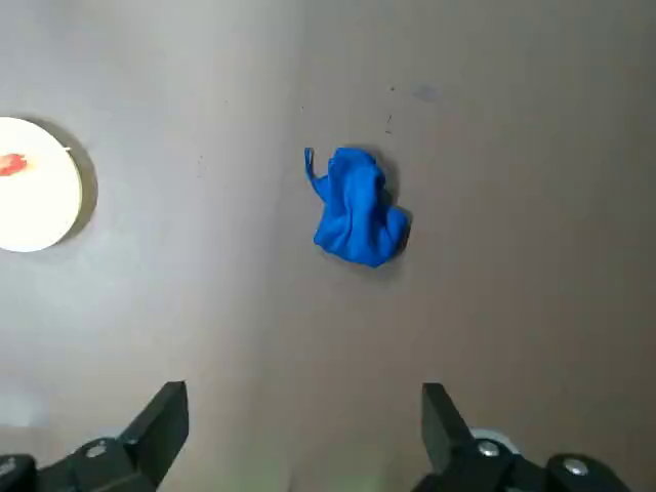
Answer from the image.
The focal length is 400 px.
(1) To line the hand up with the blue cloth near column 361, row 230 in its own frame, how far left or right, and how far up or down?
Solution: right by 4.9 centimeters and up by 3.5 centimeters
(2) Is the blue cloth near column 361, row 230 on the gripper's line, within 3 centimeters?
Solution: nope
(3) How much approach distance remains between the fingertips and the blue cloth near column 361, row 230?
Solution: ~37.0 centimeters
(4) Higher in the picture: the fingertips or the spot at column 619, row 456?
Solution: the fingertips
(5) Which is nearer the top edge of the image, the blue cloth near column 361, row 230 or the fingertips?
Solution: the blue cloth near column 361, row 230
